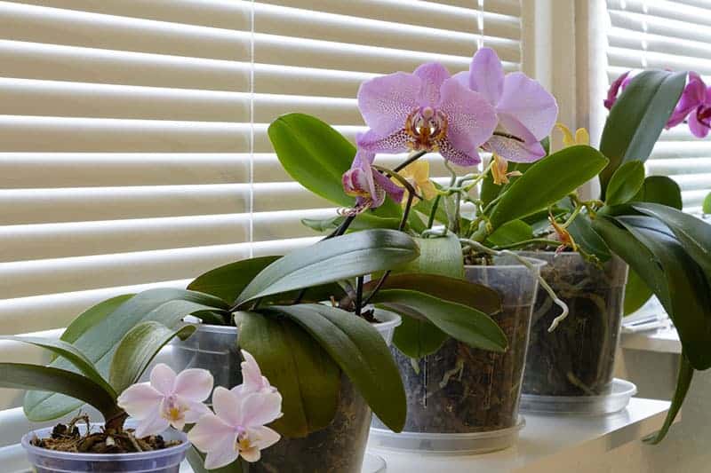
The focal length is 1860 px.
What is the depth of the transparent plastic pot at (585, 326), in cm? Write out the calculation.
Endpoints: (572, 251), (572, 396)
Physical size ≈ 12.1 cm
Size in the image = 396 - 251 = 145 px
Distance from the camera = focal length · physical size / size in the image = 1860 · 12.1 / 145 = 155.2 cm
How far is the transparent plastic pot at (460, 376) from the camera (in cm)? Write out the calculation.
Endpoints: (467, 264), (467, 453)
Physical size ≈ 14.3 cm
Size in the image = 453 - 264 = 189 px
Distance from the camera = focal length · physical size / size in the image = 1860 · 14.3 / 189 = 140.7 cm
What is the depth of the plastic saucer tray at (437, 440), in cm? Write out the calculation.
Endpoints: (369, 444), (520, 432)
Physical size ≈ 11.4 cm
Size in the image = √((520 - 369)² + (444 - 432)²) = 151 px
Distance from the camera = focal length · physical size / size in the image = 1860 · 11.4 / 151 = 140.4 cm
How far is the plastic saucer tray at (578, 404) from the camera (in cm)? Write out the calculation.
Endpoints: (521, 411), (637, 391)
Physical size ≈ 9.9 cm
Size in the image = √((637 - 521)² + (411 - 391)²) = 118 px
Distance from the camera = focal length · physical size / size in the image = 1860 · 9.9 / 118 = 156.1 cm
